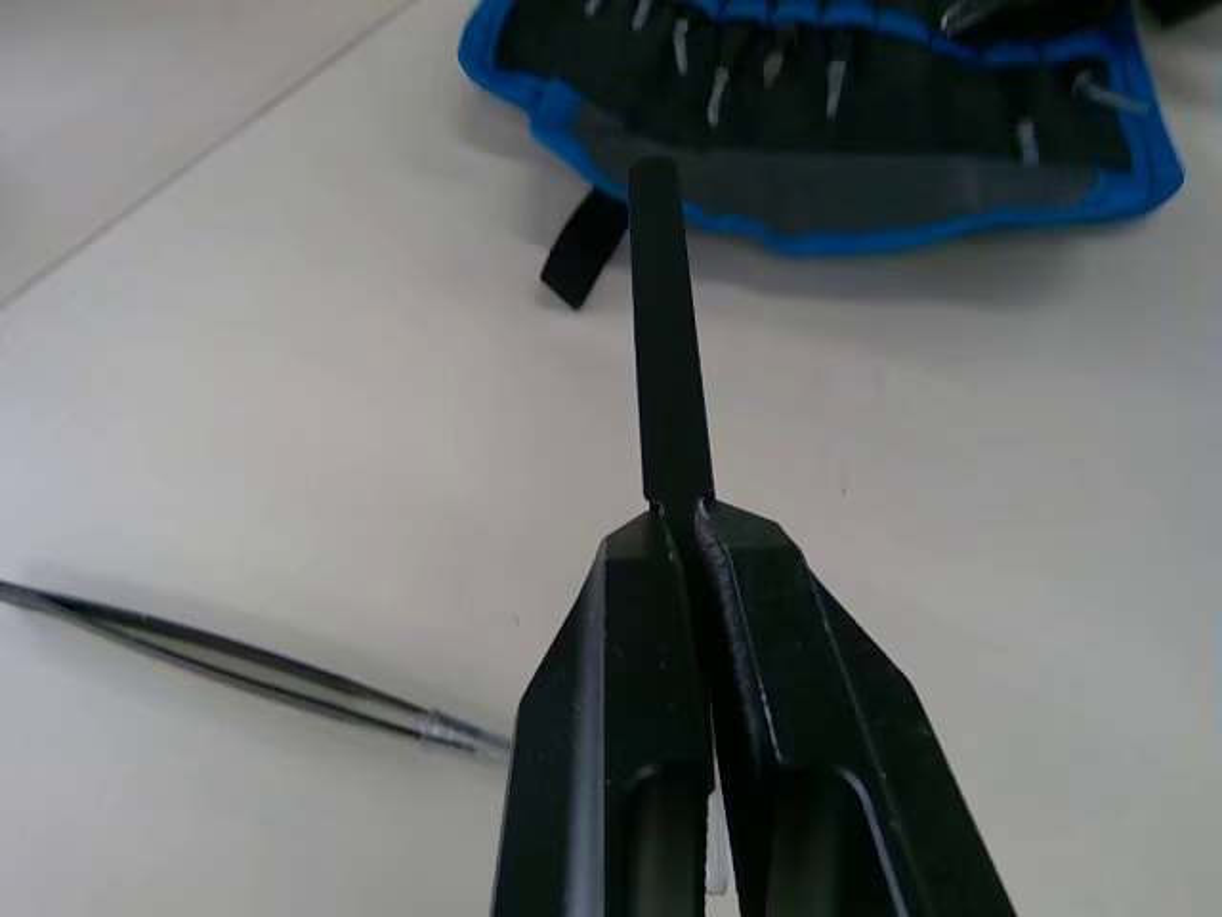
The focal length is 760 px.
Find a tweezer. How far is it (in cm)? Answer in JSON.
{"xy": [294, 682], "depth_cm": 14.5}
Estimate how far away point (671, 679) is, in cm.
6.1
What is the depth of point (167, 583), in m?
0.16
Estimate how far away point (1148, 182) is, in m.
0.21
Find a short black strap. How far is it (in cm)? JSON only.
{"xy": [596, 228], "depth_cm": 20.8}
